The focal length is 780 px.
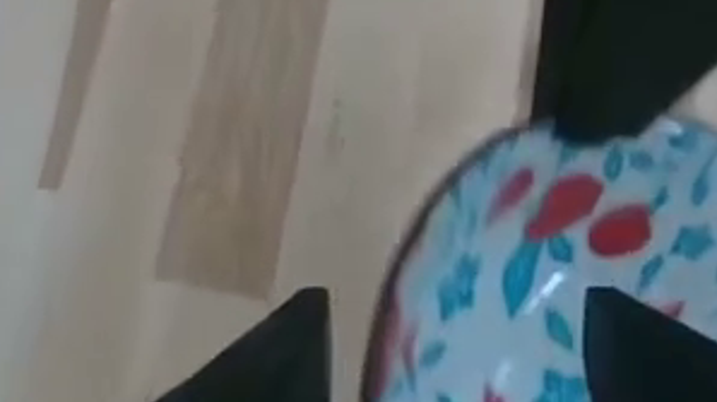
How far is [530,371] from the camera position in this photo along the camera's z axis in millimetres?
156

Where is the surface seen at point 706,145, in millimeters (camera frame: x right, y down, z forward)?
(67, -11, 147)

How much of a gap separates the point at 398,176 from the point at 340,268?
4.5 cm

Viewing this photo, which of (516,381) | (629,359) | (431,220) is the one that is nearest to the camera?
(629,359)

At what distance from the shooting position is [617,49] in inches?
4.91

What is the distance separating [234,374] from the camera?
0.258ft

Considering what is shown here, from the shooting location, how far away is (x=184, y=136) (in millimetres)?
323

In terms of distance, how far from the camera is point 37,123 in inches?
12.54

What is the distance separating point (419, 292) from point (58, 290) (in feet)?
0.700

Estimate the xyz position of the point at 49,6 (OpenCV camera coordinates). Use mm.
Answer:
(-129, -82, 330)

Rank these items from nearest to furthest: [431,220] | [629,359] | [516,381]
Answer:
[629,359]
[431,220]
[516,381]

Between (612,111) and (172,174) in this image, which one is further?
(172,174)

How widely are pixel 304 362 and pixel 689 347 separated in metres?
0.042

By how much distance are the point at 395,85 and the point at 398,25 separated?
0.028 meters

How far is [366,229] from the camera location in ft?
1.053

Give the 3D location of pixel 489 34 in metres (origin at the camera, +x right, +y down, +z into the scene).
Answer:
(0.058, -0.074, 0.345)

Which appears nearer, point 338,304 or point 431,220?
point 431,220

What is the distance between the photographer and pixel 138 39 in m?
0.330

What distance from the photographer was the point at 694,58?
128 mm

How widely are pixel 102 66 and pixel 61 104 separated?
0.023 metres

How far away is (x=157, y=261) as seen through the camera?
1.021ft

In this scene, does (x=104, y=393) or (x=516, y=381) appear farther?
(x=104, y=393)

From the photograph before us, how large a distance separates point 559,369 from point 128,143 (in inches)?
8.57
